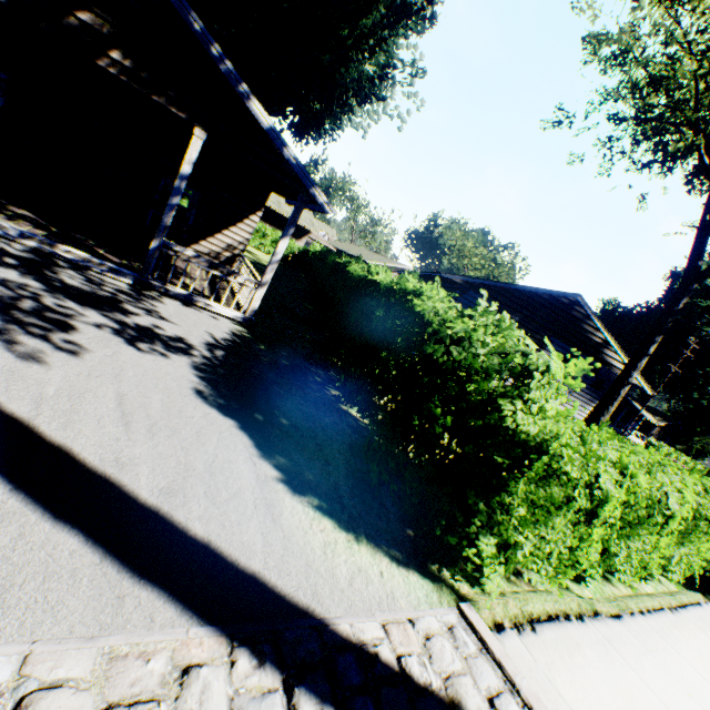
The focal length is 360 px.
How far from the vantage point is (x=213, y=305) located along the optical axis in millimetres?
8875

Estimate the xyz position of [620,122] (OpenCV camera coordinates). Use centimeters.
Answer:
(1161, -1015, 1551)

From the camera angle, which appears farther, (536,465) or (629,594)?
(629,594)

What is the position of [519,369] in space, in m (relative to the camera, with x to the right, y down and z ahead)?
(2.00, 0.18, 4.31)

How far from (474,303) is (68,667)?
1783 cm

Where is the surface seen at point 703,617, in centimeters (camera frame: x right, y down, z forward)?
(662, 498, 674)

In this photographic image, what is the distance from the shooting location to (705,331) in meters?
50.6

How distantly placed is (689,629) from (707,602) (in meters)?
2.54

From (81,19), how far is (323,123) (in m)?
16.8

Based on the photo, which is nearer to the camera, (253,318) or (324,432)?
(324,432)

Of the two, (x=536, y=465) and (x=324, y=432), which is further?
(x=324, y=432)

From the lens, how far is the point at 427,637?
129 inches

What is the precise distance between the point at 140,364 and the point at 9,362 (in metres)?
1.42

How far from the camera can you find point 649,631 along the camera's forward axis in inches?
206

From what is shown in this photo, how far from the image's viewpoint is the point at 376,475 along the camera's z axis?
15.5 feet

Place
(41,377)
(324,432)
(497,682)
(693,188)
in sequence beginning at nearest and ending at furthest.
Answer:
(497,682) < (41,377) < (324,432) < (693,188)

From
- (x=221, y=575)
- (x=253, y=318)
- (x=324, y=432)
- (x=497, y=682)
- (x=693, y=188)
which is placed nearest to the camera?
(x=221, y=575)

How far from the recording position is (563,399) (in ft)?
14.3

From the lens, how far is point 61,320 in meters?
5.10

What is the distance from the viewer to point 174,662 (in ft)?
7.14

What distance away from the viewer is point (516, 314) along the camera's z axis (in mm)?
17703

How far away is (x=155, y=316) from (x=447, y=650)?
6.92m

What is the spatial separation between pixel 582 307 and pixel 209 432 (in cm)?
1843
